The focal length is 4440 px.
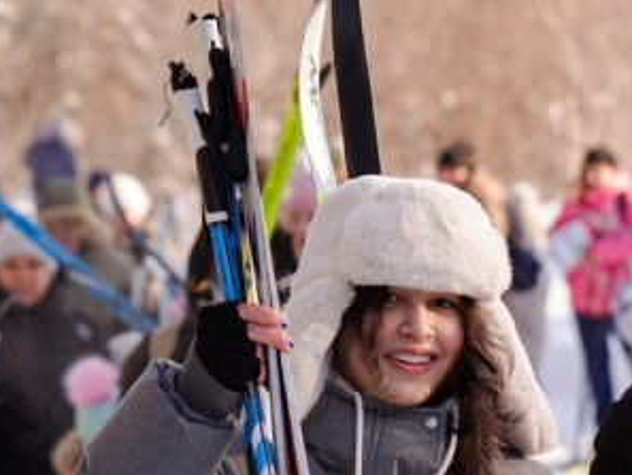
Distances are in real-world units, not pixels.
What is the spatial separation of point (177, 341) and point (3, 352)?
119 inches

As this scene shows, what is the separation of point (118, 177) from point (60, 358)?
5.70 meters

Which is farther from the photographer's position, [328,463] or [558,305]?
[558,305]

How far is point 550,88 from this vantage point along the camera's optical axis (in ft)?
197

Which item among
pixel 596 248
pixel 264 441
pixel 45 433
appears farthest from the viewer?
pixel 596 248

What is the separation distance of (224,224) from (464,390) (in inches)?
19.4

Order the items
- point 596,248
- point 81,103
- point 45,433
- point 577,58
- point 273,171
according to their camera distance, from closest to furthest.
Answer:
point 273,171, point 45,433, point 596,248, point 577,58, point 81,103

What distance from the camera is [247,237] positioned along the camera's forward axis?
18.9 feet

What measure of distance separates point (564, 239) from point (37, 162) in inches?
448

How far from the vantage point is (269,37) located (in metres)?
69.0

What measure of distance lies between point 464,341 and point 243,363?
713mm

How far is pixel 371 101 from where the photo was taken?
762cm

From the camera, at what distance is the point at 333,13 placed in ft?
25.4

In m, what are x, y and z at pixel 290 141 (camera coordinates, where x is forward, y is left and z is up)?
(8.79, 0.05, 0.19)

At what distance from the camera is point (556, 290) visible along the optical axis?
3868 cm

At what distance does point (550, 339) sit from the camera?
108 ft

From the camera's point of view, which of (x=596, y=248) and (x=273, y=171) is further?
(x=596, y=248)

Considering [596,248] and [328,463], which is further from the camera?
[596,248]

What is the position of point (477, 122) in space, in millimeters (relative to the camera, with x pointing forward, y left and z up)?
(63489, -2311, 1643)

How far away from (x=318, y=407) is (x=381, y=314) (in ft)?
0.52

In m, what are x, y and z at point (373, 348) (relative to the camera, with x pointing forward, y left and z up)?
(6.00, -0.08, -0.15)

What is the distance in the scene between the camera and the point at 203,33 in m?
5.81

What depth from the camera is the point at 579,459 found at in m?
23.9
